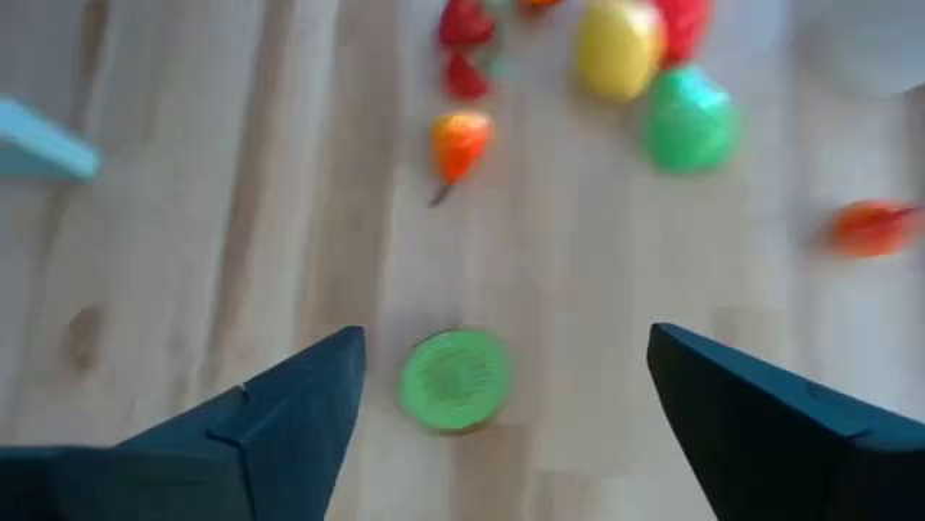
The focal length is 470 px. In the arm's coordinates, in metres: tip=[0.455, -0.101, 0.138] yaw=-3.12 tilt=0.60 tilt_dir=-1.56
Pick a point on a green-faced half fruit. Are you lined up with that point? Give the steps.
Green-faced half fruit: pixel (455, 379)
Going straight down, the gripper lands at: (493, 356)
Gap right in the image ≈ -0.016 m
Gap up in the image ≈ -0.010 m
Image right, in the arm's axes = (cos(yaw), sin(yaw)) = (cos(-3.12), sin(-3.12)) = (-1.000, -0.022)
Image up, in the arm's axes = (-sin(yaw), cos(yaw)) = (0.022, -1.000)
Move = gap right × image right + gap up × image up = -0.016 × (-1.000, -0.022) + (-0.010) × (0.022, -1.000) = (0.016, 0.010) m
New position = tip + move = (0.455, -0.101) + (0.016, 0.010) = (0.471, -0.091) m
Distance to move = √(0.016² + 0.010²) = 0.019 m
Lined up (within 0.02 m)? 0.019 < 0.02, so yes
